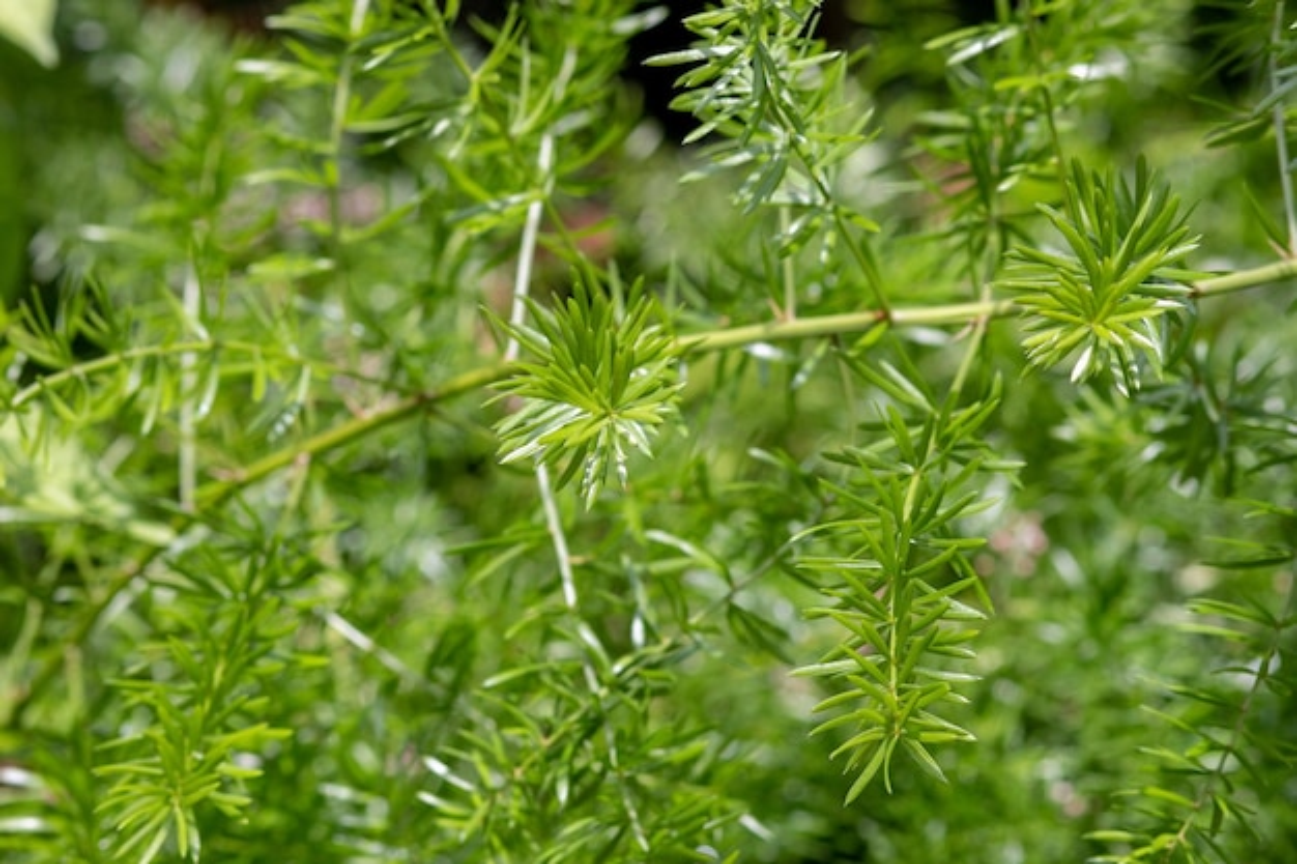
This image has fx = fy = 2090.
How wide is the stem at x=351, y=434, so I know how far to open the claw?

0.4 centimetres

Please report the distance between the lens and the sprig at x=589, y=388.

31.8 centimetres

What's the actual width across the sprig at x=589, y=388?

3.2 centimetres

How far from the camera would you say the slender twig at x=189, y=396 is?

40.6 centimetres

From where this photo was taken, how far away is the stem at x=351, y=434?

41.3 centimetres

